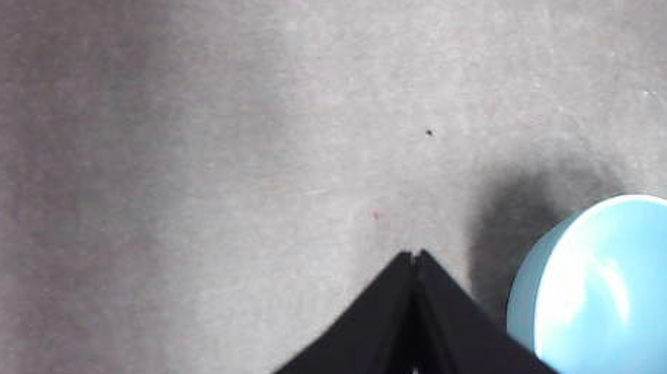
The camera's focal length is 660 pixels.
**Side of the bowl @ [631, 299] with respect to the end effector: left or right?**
right

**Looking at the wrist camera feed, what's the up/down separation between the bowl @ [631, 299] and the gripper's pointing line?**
down by 130 mm

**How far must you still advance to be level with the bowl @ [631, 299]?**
192 mm

